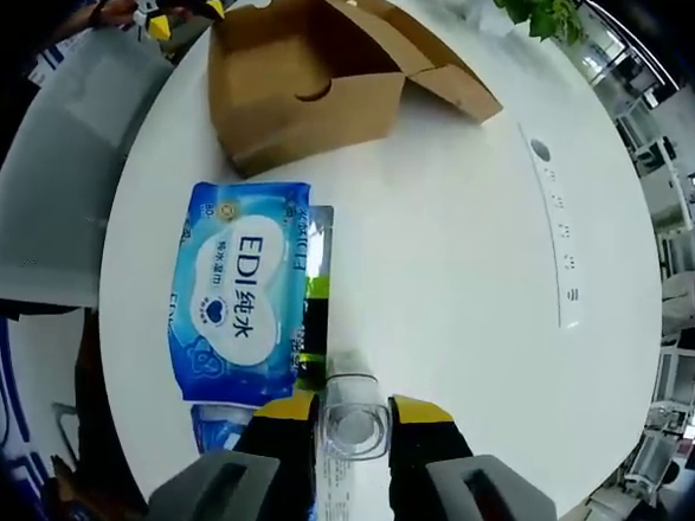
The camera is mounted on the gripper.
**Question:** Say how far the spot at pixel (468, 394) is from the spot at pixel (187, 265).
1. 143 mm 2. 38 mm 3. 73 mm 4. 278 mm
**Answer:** 4

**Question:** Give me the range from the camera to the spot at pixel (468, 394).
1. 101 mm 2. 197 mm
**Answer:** 2

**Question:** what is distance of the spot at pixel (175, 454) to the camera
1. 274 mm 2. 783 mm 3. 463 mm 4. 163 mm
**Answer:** 4

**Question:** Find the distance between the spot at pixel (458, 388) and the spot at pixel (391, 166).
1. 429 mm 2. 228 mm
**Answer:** 2

